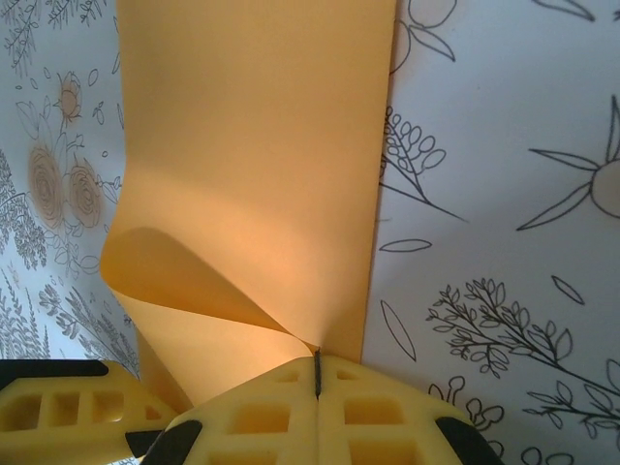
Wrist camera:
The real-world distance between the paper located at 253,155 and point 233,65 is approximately 0.9 in.
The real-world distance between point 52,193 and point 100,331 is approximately 2.7 in.
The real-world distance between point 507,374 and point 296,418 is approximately 1.5 in.
